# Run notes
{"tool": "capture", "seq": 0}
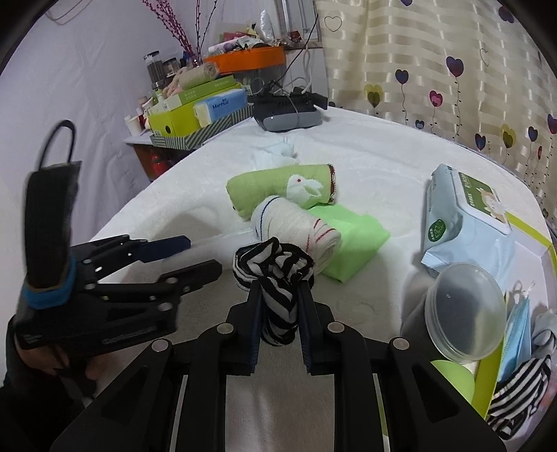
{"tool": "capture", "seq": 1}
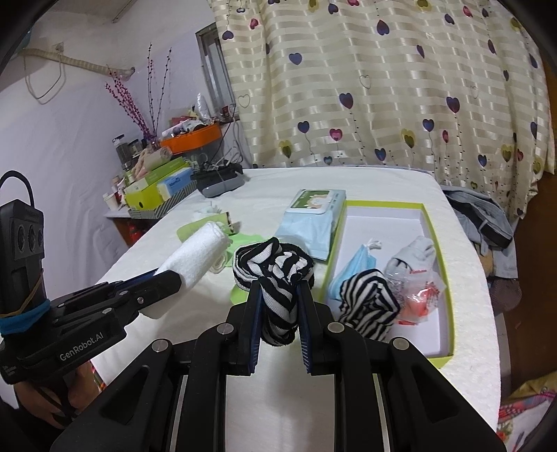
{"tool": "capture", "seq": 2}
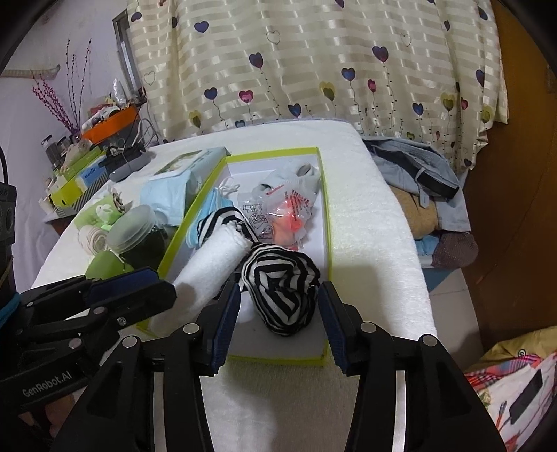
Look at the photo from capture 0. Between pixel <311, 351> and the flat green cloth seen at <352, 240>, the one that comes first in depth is pixel <311, 351>.
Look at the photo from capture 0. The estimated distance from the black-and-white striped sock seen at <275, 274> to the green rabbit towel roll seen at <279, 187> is 11.7 centimeters.
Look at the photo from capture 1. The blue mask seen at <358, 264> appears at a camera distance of 25.1 centimeters.
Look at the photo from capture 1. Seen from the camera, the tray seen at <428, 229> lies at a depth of 27.9 centimeters.
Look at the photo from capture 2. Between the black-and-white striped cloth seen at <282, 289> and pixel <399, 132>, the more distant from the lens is pixel <399, 132>.
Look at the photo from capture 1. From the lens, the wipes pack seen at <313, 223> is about 30.0 centimeters away.
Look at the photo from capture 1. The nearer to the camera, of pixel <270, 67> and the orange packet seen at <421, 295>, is the orange packet seen at <421, 295>.
